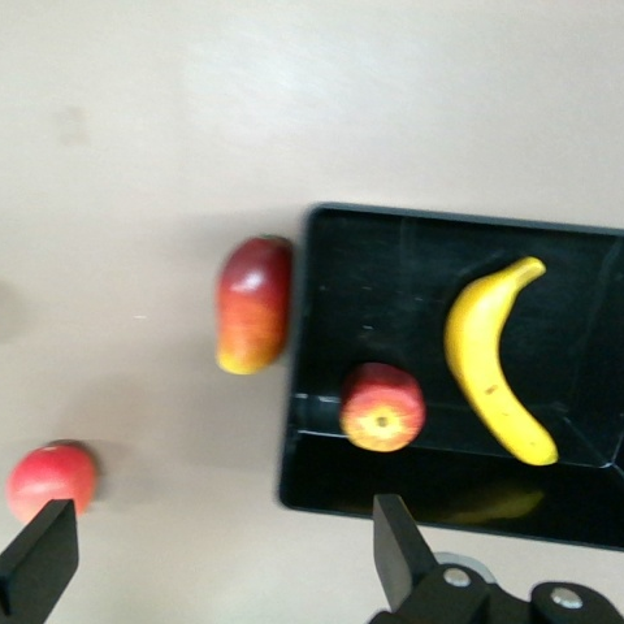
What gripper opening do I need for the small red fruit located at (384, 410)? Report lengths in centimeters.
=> I'd estimate 6.6cm.
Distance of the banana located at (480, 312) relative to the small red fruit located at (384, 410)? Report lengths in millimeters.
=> Just about 110mm.
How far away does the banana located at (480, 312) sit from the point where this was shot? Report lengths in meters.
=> Maybe 0.403m.
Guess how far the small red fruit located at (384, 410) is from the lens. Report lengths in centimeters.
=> Roughly 40.1cm.
